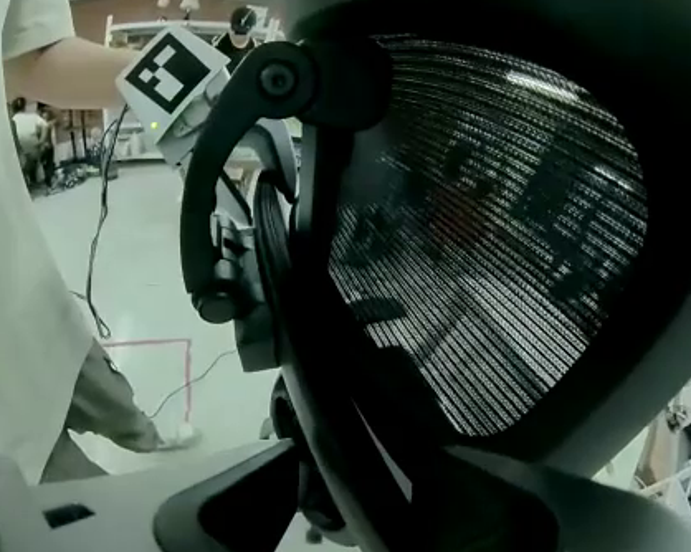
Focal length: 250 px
the spot at pixel (179,195) further from lens than the spot at pixel (159,337)
True or false?
True.
please estimate depth for the spot at pixel (182,357)
Report lengths in centimetres.
About 107.7 centimeters.
I'd like the distance from the camera to the spot at pixel (228,377). Report lengths in centimetres.
About 107.5 centimeters.
how far between the spot at pixel (182,357) and the spot at pixel (159,337)
Report lengths in centimetres.
About 19.2 centimeters.
At what distance from the camera does the spot at pixel (210,390) appear? Report lengths in centimetres.
About 99.7 centimeters.
From the camera, how far is the spot at pixel (225,377)? Report lengths in centimetres.
About 107.0 centimeters.
